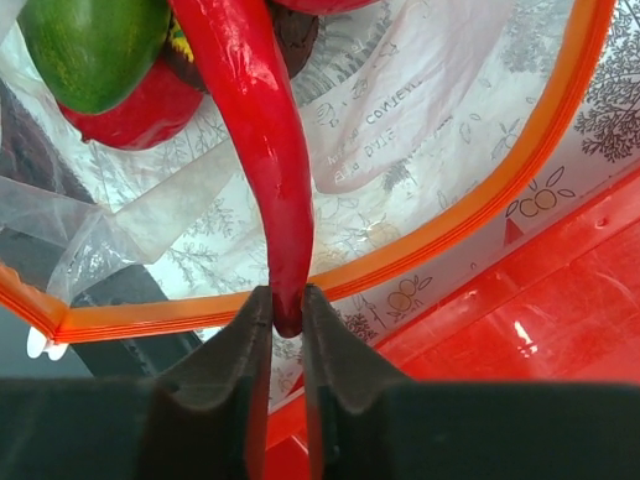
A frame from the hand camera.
Which is closer: the surface at [133, 4], the long red toy chilli at [249, 93]? -> long red toy chilli at [249, 93]
how much farther is the green toy vegetable at [95, 17] compared to the surface at [235, 413]
(Unit: cm) -> 9.2
Compare the depth of the surface at [190, 337] and the surface at [142, 332]. Which is farther? -> surface at [190, 337]
Which is nearer to us in this shot, the surface at [607, 282] or the surface at [216, 51]? -> surface at [216, 51]
How far are the long red toy chilli at [249, 93] and the surface at [133, 4] from each other? (Unit: cm) -> 8.7
Need depth of the surface at [576, 182] from the camera. (Unit: cm) -> 22.4
How distant is the green toy vegetable at [95, 17] from the surface at [142, 332]? (Unit: cm) -> 10.6
